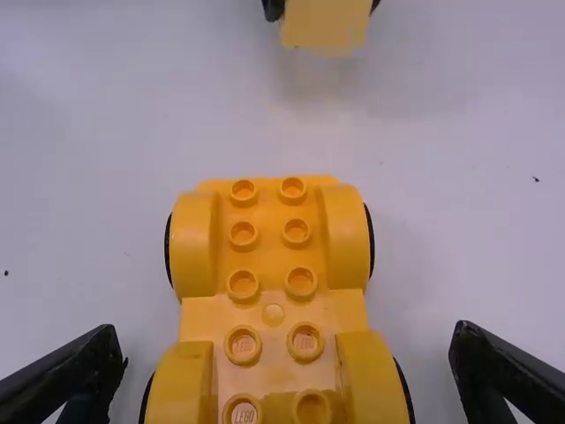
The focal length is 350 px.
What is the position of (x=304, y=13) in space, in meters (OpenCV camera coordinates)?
(0.008, -0.075, 0.128)

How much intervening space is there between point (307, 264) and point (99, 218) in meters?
0.087

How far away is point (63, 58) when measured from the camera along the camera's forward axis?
192 mm

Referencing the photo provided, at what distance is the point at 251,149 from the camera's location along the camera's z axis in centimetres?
15.3

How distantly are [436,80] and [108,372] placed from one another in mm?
190

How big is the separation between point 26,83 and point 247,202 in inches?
6.17

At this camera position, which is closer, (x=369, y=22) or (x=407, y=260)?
(x=407, y=260)

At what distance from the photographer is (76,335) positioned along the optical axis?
0.111 meters

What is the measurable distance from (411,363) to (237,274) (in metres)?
0.060

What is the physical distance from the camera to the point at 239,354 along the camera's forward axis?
0.088 meters

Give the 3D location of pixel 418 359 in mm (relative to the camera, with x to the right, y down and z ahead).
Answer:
(41, 44, 106)

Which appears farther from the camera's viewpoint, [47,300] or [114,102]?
[114,102]

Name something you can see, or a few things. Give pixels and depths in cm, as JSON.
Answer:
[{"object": "held block", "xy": [325, 22], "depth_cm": 13.0}]

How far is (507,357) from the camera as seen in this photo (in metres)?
0.071

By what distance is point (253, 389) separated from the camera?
83 mm

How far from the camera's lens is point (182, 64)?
18.8cm

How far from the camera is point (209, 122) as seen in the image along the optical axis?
163 mm

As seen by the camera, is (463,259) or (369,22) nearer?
(463,259)
